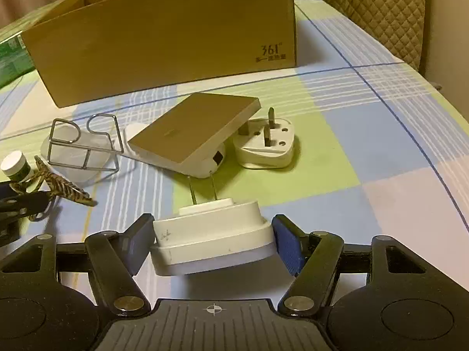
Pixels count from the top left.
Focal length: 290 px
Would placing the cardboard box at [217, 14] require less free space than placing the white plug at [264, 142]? No.
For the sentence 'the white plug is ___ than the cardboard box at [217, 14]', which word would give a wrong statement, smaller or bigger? Bigger.
